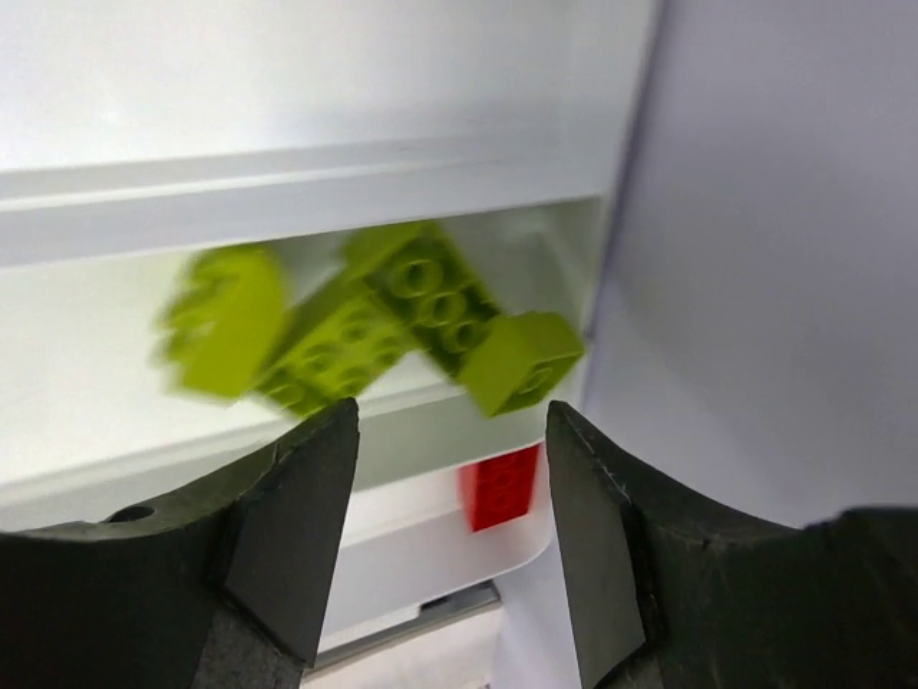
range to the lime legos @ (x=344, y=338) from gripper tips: 5 cm
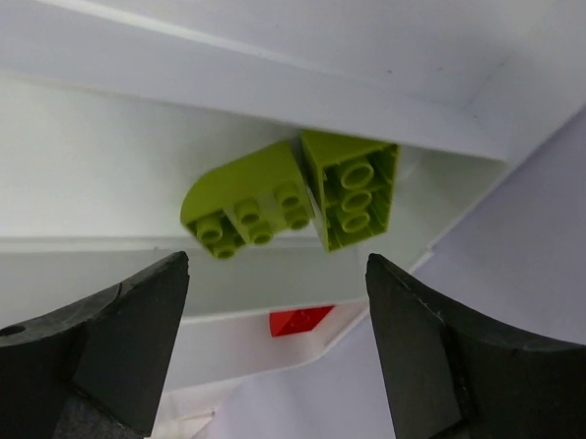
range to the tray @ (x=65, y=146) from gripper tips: 8 cm
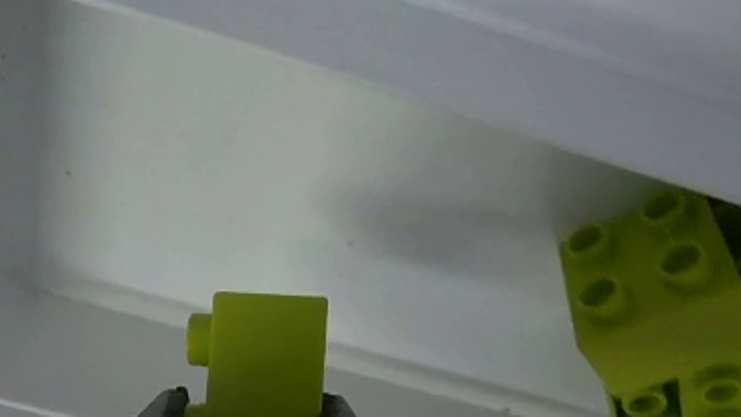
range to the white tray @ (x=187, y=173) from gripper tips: 6 cm
